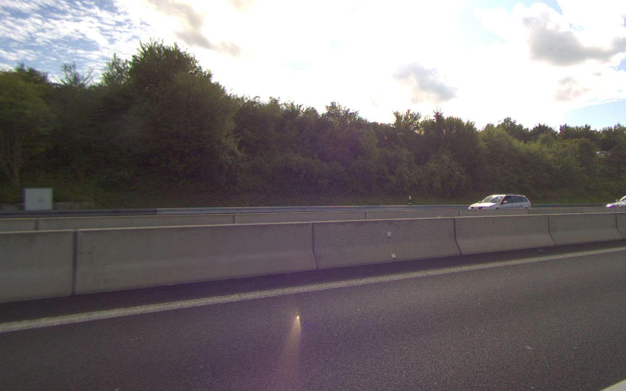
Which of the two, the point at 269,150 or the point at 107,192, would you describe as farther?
the point at 269,150

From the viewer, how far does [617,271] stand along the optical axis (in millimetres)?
6743

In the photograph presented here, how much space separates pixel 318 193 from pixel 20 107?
18.2 meters

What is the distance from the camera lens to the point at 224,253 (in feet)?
20.7

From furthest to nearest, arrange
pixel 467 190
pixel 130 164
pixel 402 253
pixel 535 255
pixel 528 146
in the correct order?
pixel 528 146 → pixel 467 190 → pixel 130 164 → pixel 535 255 → pixel 402 253

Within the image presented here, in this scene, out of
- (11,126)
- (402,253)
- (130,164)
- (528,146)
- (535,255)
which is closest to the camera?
(402,253)

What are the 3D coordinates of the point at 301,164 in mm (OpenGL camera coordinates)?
(-831, 2278, -29924)

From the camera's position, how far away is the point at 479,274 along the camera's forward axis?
6.58m

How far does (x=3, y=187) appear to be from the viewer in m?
21.6

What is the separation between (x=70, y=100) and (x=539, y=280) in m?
29.1

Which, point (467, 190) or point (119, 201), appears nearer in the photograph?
point (119, 201)

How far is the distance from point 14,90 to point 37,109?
1.31 m

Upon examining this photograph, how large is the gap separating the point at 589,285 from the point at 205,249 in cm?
591

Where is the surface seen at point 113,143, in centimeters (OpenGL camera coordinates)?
(-1299, 326, -2648)

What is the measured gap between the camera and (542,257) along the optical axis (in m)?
8.02

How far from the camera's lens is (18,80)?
21749 millimetres

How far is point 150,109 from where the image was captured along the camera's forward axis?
23.9 meters

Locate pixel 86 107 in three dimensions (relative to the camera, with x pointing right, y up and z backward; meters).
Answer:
(-13.07, 4.93, -23.53)

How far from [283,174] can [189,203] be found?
24.2ft

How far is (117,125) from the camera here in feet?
91.0

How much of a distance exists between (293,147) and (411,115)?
16099 millimetres

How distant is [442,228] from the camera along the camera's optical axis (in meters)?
8.41

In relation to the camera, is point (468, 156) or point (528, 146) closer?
point (468, 156)
